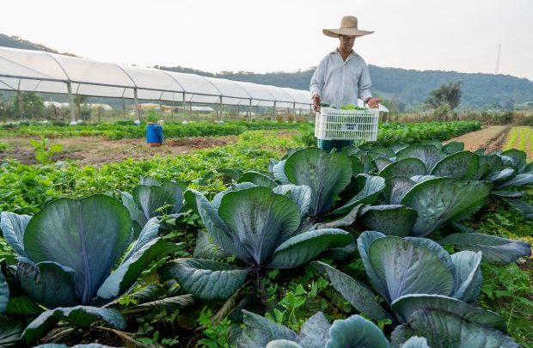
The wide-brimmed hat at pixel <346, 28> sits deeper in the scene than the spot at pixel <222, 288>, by 6.8 feet.
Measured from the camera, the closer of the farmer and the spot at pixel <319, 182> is the spot at pixel <319, 182>.
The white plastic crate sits 11.0 feet from the camera.
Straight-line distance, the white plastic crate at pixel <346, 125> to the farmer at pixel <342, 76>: 2.1 feet.
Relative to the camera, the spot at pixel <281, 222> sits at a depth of 5.2 feet.
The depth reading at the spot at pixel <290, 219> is 5.2 feet.
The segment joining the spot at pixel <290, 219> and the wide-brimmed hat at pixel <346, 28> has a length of 8.2 feet.
